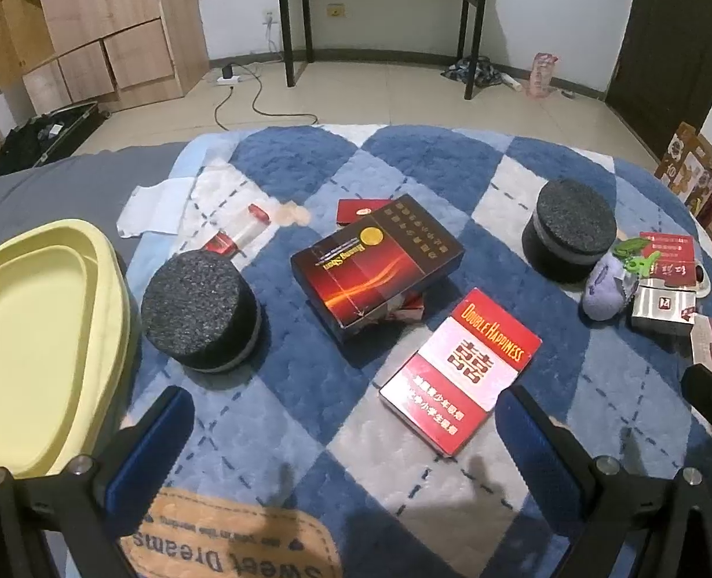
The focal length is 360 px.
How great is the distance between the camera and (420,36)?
57.14 inches

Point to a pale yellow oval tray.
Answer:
(28, 345)

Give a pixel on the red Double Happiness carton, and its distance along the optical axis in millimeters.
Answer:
(459, 369), 192 millimeters

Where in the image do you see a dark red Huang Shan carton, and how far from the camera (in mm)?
(376, 267), 199 mm

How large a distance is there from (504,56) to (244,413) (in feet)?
6.582

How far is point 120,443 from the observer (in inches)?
2.63

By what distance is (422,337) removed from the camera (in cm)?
22.2

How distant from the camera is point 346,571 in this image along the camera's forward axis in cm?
15.1

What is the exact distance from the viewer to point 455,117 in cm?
124.2

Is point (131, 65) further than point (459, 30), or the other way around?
point (459, 30)

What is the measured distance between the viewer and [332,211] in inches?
10.74

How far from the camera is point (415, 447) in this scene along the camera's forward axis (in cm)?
18.9

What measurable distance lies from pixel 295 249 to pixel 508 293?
15.7 cm

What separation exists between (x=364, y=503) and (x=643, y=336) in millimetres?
243

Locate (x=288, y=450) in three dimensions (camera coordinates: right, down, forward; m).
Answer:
(-0.038, 0.093, 0.188)

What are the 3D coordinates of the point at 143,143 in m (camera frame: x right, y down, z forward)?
(-0.852, -0.589, 1.165)

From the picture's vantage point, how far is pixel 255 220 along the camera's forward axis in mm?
268

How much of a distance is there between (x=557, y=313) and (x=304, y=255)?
18.2 centimetres

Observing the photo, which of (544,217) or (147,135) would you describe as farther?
(147,135)

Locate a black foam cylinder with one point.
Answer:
(199, 320)

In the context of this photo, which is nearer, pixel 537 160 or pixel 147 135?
pixel 537 160
